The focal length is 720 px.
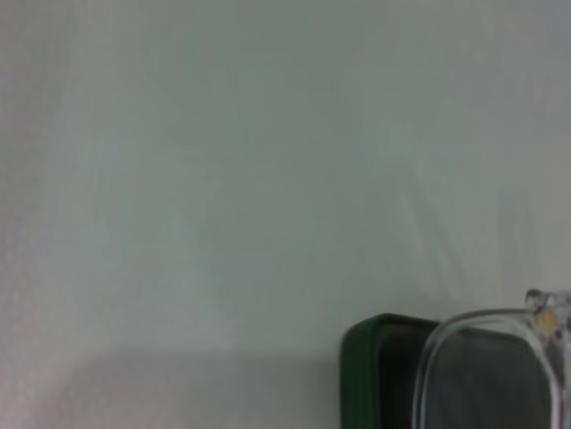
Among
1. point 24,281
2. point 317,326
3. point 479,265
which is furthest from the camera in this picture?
point 479,265

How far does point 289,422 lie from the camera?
0.638 feet

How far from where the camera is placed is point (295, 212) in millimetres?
221

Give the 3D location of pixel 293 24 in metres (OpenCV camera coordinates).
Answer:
(0.003, -0.065, 0.249)

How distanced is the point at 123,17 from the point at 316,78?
0.068m

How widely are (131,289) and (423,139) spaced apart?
0.418 ft

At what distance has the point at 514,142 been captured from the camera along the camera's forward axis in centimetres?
29.1

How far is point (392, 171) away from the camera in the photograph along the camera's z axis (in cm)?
24.9

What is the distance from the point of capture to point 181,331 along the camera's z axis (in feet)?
0.616

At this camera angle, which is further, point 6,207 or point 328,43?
point 328,43

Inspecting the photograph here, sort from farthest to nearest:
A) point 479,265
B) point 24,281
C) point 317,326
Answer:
point 479,265, point 317,326, point 24,281

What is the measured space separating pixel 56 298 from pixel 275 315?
0.199 ft

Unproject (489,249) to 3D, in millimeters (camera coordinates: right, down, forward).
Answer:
(73, 13, 261)

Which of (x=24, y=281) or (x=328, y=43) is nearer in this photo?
(x=24, y=281)

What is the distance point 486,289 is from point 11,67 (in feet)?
0.549

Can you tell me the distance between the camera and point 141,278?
187 millimetres

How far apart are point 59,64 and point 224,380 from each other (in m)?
0.096

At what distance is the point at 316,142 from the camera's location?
0.235 metres

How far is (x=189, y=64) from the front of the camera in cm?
22.0

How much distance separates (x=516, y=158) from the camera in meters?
0.288

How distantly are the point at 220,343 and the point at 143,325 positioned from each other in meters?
0.022

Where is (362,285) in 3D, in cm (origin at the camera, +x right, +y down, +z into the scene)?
(2.4, 2.2, 22.4)

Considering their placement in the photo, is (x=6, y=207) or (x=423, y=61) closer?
(x=6, y=207)
